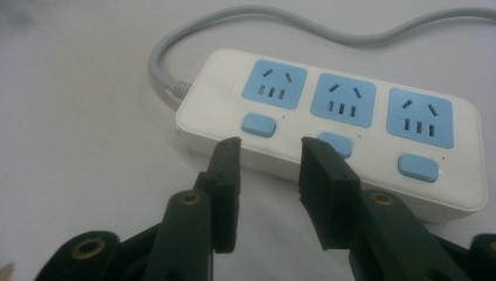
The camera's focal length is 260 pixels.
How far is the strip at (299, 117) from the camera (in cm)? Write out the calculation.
True size ≈ 16.4 cm
Opposite edges: (192, 87), (484, 171)
Size in pixels = √((484 - 192)² + (171 - 87)²) = 304 px
Distance from the camera = focal length · true size / size in pixels = 260 · 16.4 / 304 = 14.0 cm
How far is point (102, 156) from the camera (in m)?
0.173
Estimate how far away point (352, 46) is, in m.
0.212
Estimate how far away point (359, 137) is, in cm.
13.7
